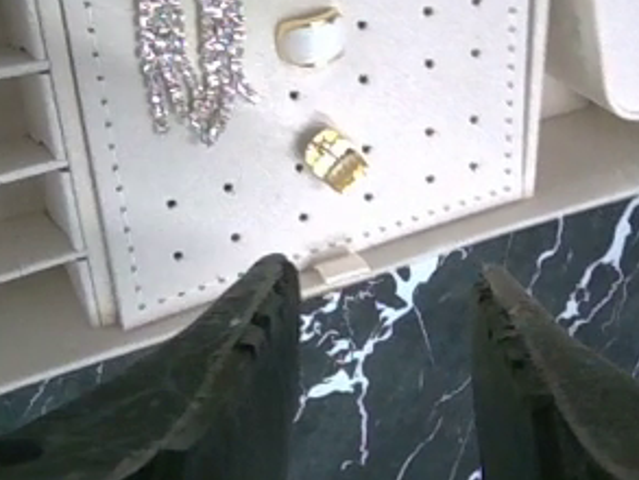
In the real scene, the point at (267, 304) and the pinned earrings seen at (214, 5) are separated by 7.4 cm, point to point.
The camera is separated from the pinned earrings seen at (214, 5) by 17.4 cm.
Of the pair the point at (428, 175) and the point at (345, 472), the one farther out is the point at (345, 472).
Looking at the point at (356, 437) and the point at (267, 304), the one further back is the point at (356, 437).
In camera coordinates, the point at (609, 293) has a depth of 39.9 cm.
